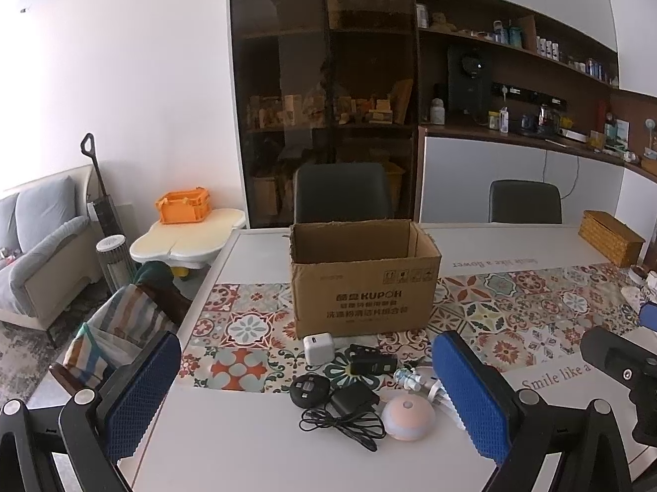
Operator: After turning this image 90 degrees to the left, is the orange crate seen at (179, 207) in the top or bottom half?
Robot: Bottom
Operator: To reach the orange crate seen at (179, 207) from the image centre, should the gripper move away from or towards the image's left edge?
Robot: Towards
